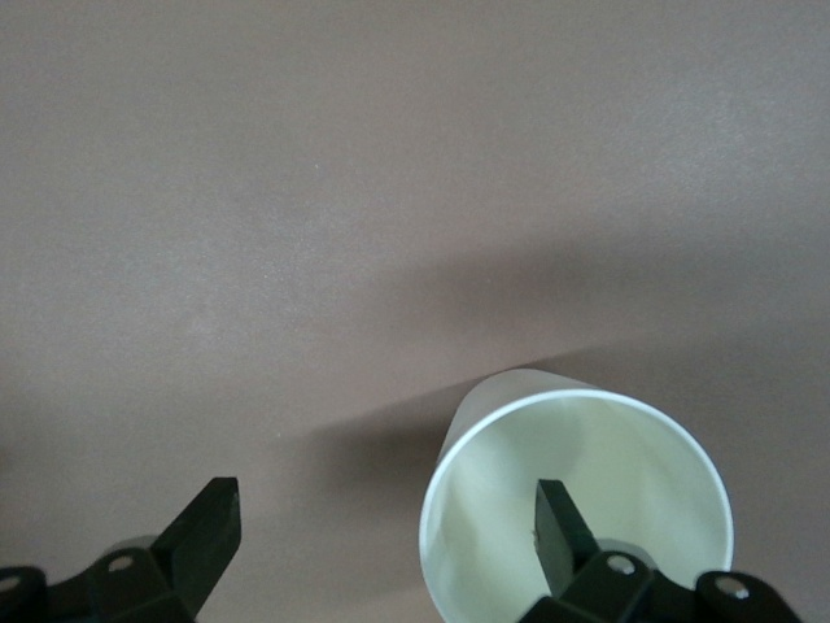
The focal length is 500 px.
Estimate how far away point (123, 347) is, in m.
0.209
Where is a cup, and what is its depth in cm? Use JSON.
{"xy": [643, 486], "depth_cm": 17.1}
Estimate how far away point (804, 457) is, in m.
0.202
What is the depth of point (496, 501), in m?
0.201
